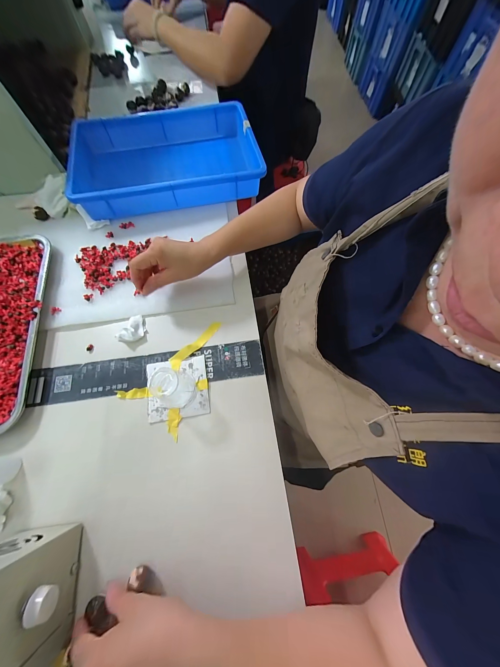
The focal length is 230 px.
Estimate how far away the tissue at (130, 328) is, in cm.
38.7
